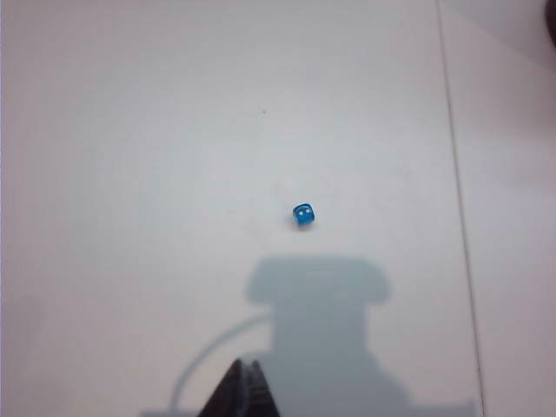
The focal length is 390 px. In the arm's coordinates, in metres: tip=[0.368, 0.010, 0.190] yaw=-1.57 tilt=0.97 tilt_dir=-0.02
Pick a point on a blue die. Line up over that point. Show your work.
Blue die: pixel (304, 215)
Spot straight below the gripper: (259, 374)
Gap right in the image ≈ 0.025 m
Gap up in the image ≈ 0.097 m
Image right, in the arm's axes = (cos(yaw), sin(yaw)) = (cos(-1.57), sin(-1.57)) = (0.001, -1.000)
Image up, in the arm's axes = (-sin(yaw), cos(yaw)) = (1.000, 0.001)
Move = gap right × image right + gap up × image up = 0.025 × (0.001, -1.000) + 0.097 × (1.000, 0.001) = (0.097, -0.025) m
Goal = tip + move = (0.368, 0.010) + (0.097, -0.025) = (0.465, -0.015) m
Distance to move = √(0.097² + (-0.025)²) = 0.100 m
Already lined up (within 0.02 m)? 0.100 ≥ 0.02, so no
